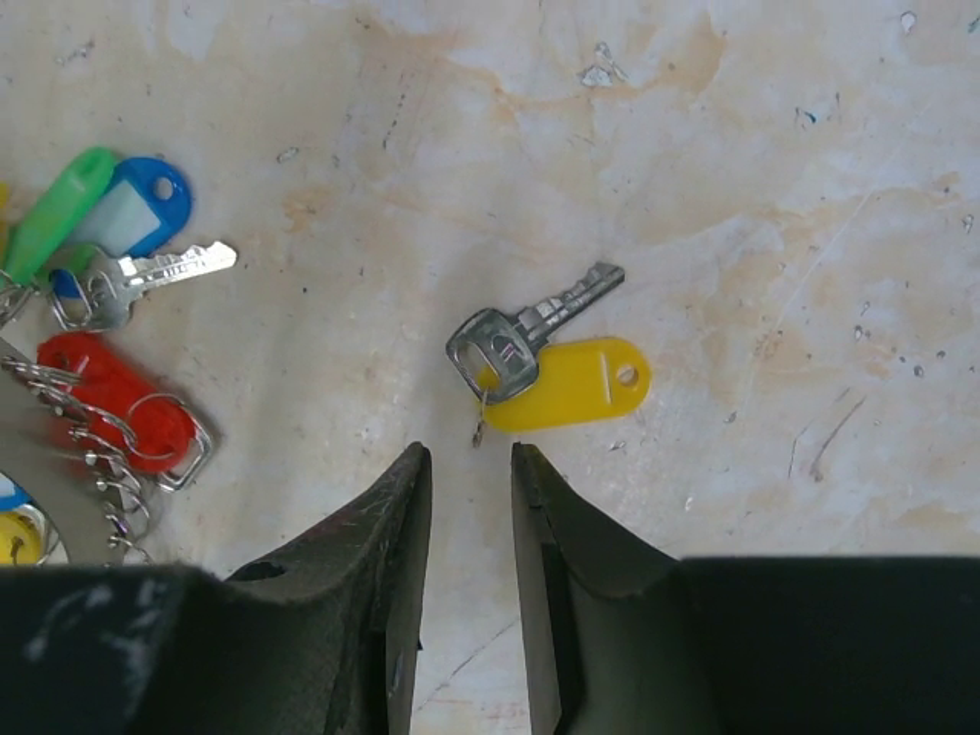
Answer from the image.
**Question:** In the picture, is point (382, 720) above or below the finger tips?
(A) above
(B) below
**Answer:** (B) below

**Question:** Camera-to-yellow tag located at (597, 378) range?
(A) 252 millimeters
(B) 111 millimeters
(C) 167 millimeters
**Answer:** (C) 167 millimeters

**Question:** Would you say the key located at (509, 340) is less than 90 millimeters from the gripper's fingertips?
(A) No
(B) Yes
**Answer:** (B) Yes

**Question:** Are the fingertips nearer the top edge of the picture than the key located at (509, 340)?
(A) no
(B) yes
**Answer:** (A) no

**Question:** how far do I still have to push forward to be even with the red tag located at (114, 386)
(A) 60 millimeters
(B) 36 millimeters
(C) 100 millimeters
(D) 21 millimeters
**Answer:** (D) 21 millimeters

